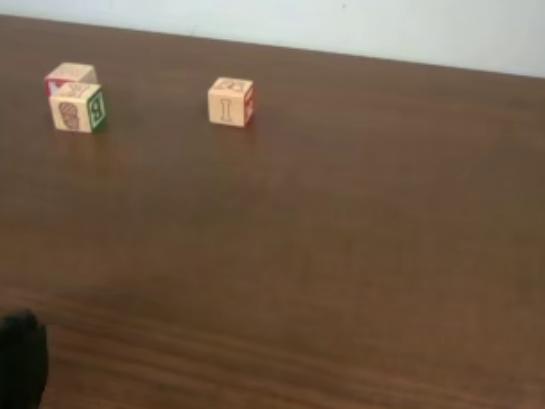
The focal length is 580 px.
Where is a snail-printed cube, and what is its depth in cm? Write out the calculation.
Pixel: (76, 101)
Edge pixels: (51, 107), (104, 107)
Apparent size = 104 - 51 = 53 px
Physical size: about 4.0 cm
Depth = focal length * physical size / apparent size = 580 * 4.0 / 53 = 43.8 cm
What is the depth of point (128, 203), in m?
0.396
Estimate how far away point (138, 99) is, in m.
0.522
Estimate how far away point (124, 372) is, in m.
0.284
